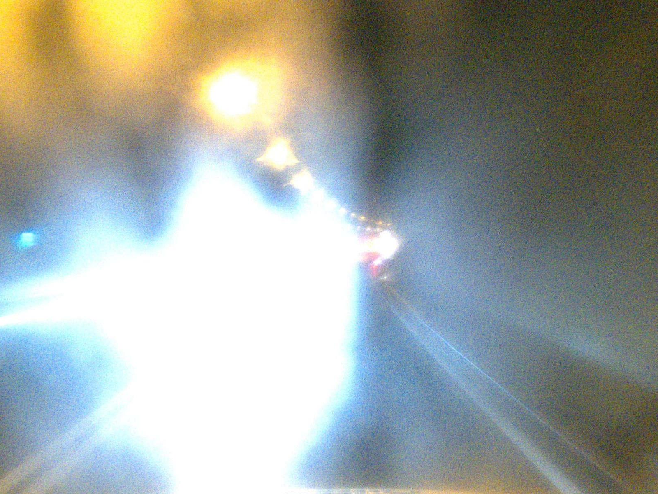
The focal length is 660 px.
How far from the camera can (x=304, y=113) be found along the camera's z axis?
19051mm

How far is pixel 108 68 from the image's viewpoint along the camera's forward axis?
1395 cm

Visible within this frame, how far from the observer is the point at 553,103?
937 cm

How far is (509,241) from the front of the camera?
1225 cm

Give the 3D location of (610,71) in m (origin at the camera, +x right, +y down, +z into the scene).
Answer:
(3.18, -1.90, 7.47)

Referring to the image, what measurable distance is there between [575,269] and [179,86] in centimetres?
1033

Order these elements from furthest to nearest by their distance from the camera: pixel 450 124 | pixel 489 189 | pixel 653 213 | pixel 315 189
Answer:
pixel 315 189 → pixel 450 124 → pixel 489 189 → pixel 653 213

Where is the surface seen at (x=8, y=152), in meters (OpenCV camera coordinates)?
(-7.02, -1.98, 14.59)

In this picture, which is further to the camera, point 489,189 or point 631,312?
point 489,189

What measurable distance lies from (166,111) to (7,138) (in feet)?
15.8

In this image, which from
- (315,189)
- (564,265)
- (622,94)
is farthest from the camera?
(315,189)

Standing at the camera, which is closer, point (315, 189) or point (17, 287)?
point (17, 287)

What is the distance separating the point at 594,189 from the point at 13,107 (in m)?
11.9

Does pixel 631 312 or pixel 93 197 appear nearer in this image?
pixel 631 312

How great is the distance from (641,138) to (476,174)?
25.9 ft

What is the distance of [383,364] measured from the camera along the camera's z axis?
888 centimetres

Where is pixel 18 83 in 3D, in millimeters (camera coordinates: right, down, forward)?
(-6418, -3222, 13766)

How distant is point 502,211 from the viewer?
12.8 metres

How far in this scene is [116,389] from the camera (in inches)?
266

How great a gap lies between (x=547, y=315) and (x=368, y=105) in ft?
31.1

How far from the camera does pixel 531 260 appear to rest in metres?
10.9

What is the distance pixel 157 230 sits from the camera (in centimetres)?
2658

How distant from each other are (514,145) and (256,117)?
395 inches
